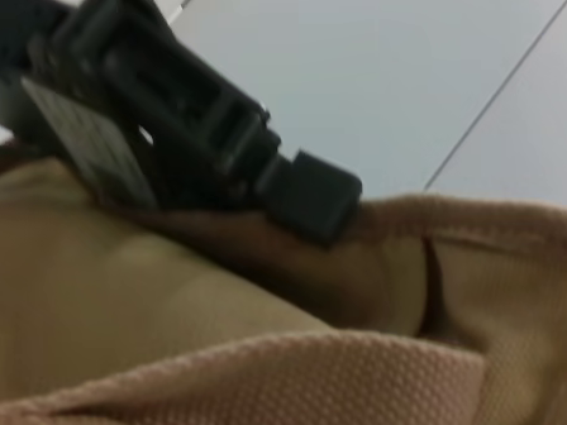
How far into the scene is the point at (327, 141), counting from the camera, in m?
From where the picture was taken, the point at (327, 141) is about 0.731 m away.

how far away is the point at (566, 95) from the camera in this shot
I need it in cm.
The distance from the camera to the point at (566, 95) is 65.1 cm.

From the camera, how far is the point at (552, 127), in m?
The camera is separated from the point at (552, 127) by 0.643 m.

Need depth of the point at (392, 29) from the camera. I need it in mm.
The z-distance from the camera to the point at (392, 29) is 762 mm.

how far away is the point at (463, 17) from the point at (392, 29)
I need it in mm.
Measured in 3D, the distance from the point at (392, 29) to the point at (463, 17) is 70 mm.

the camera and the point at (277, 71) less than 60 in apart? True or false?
True

